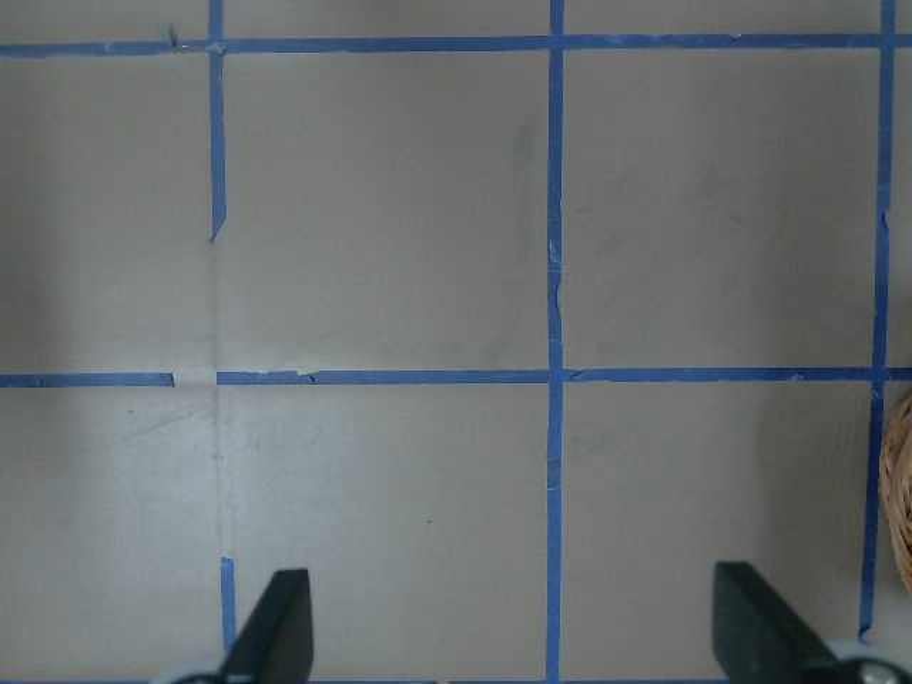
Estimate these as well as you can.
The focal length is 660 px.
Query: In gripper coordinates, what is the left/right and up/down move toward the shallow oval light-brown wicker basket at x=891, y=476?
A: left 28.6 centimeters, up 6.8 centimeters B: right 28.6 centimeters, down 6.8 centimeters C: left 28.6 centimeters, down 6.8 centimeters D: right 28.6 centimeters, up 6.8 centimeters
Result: B: right 28.6 centimeters, down 6.8 centimeters
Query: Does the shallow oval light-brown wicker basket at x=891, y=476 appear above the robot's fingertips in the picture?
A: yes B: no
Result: A: yes
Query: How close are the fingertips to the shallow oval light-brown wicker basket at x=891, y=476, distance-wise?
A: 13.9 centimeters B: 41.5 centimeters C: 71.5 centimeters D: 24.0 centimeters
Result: B: 41.5 centimeters
